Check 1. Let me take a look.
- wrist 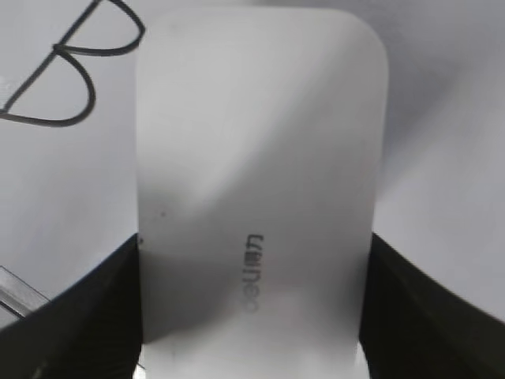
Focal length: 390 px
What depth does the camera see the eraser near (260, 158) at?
I'd say 9.7 cm.
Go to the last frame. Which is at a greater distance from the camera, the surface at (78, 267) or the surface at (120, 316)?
That would be the surface at (78, 267).
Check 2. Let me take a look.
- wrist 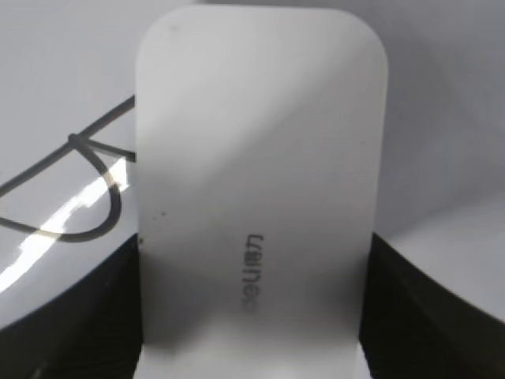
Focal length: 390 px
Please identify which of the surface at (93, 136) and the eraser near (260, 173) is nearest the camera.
The eraser near (260, 173), it seems.
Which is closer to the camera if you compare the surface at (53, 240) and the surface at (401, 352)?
Should be the surface at (401, 352).
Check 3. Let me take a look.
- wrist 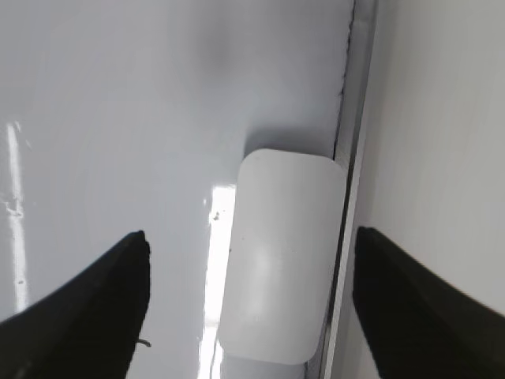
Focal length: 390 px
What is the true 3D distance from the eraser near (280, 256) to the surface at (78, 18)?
approx 18.5 cm
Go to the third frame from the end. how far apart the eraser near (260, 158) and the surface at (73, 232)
I'd say 15.6 cm.
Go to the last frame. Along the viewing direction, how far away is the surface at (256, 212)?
The surface at (256, 212) sits about 24.5 cm away.
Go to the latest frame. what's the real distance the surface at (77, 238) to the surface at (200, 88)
About 12.8 cm apart.
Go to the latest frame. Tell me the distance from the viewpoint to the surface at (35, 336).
Its depth is about 6.8 cm.
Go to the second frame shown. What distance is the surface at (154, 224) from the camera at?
The surface at (154, 224) sits about 10.1 cm away.
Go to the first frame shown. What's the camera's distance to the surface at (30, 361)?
I'd estimate 6.0 cm.
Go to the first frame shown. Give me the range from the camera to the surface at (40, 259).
It's roughly 21.6 cm from the lens.
